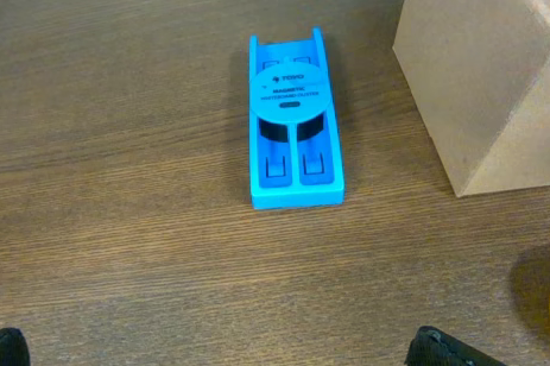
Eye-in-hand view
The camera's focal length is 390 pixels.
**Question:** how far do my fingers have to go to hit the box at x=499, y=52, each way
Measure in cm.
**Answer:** right by 12.0cm / up by 6.1cm / forward by 10.7cm

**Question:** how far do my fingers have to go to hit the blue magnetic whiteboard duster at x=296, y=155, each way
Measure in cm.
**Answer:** right by 4.4cm / up by 0.3cm / forward by 14.4cm

